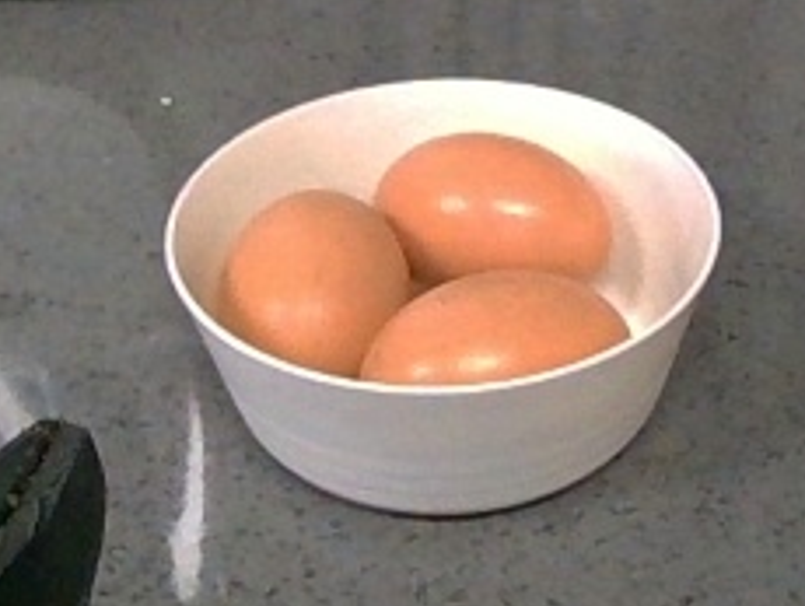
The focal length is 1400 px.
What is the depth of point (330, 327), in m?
0.289
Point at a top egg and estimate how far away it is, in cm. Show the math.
Position in the image: (474, 201)
Opposite edges: (379, 208), (600, 203)
Size in the image = √((600 - 379)² + (208 - 203)²) = 221 px
Actual size ≈ 5.2 cm
Distance = focal length × actual size / size in the image = 1400 × 5.2 / 221 = 32.9 cm
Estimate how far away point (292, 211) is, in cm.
31.3
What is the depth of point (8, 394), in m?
0.320
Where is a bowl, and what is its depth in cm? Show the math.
Position in the image: (505, 443)
Opposite edges: (180, 295), (698, 295)
Size in the image = 698 - 180 = 518 px
Actual size ≈ 10.9 cm
Distance = focal length × actual size / size in the image = 1400 × 10.9 / 518 = 29.5 cm
